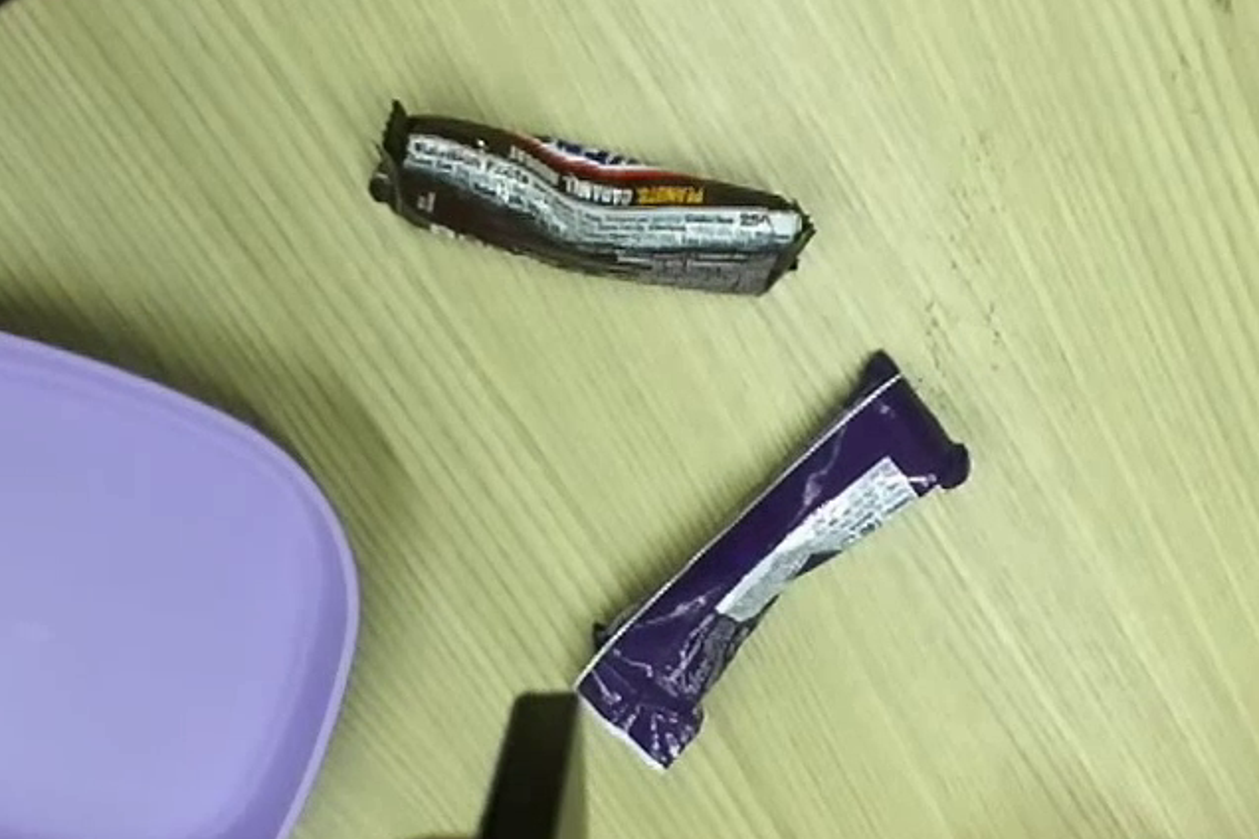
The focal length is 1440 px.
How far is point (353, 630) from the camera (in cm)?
43.4
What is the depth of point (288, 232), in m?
0.429
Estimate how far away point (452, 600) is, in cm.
46.7
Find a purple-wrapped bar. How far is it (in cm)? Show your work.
Pixel: (774, 560)
Endpoints: (613, 733), (929, 410)
Span in the image = sqrt((929 - 613)**2 + (733 - 410)**2) = 452 px
True span ~ 14.3 cm
Distance from the camera = focal length * true span / span in the image = 1440 * 14.3 / 452 = 45.6 cm
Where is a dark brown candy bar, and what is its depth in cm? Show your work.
Pixel: (592, 206)
Endpoints: (379, 158), (798, 263)
Span in the image = sqrt((798 - 379)**2 + (263 - 158)**2) = 432 px
True span ~ 12.2 cm
Distance from the camera = focal length * true span / span in the image = 1440 * 12.2 / 432 = 40.7 cm
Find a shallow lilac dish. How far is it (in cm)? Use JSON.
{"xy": [16, 624], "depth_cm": 45.4}
